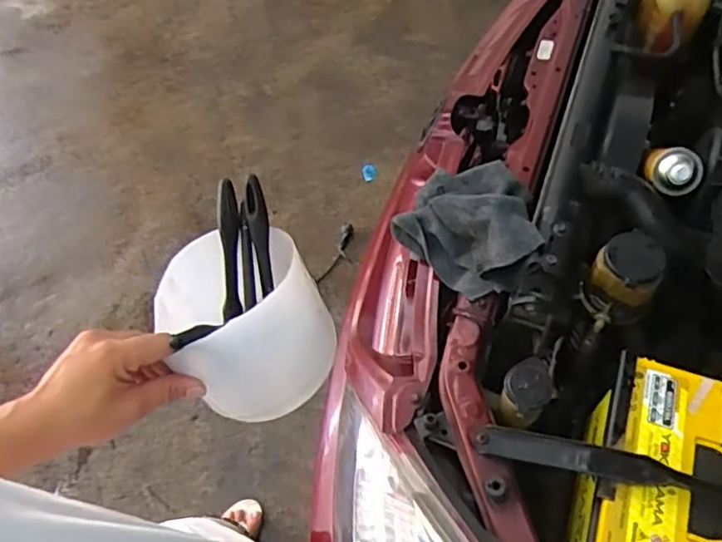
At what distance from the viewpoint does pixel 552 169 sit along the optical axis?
2.842 ft

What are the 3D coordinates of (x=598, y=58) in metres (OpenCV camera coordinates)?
(0.378, -0.338, 0.971)

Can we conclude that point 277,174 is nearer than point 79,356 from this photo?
No

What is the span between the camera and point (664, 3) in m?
1.026

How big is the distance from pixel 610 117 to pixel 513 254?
33.7 cm

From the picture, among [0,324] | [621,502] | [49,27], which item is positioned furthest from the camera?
[49,27]

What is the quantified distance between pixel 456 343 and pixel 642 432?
22.9cm

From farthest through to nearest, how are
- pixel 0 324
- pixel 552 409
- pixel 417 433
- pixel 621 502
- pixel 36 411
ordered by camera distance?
pixel 0 324, pixel 552 409, pixel 417 433, pixel 621 502, pixel 36 411

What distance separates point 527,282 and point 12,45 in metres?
2.337

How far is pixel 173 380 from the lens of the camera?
0.537m

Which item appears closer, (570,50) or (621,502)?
(621,502)

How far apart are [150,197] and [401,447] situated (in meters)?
1.555

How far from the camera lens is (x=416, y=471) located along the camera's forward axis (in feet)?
2.274

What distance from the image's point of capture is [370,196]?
6.557 ft

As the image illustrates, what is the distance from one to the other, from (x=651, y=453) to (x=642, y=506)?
5.9 centimetres

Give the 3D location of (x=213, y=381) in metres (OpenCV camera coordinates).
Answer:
(-0.136, 0.101, 0.560)

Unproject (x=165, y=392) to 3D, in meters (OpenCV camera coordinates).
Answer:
(-0.169, 0.106, 0.530)

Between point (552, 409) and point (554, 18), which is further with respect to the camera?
point (554, 18)

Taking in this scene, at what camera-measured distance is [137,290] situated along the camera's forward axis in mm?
1869

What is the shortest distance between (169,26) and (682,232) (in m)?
2.191

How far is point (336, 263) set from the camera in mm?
1888

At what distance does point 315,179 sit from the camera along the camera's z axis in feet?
6.741

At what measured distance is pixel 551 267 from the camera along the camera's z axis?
751mm
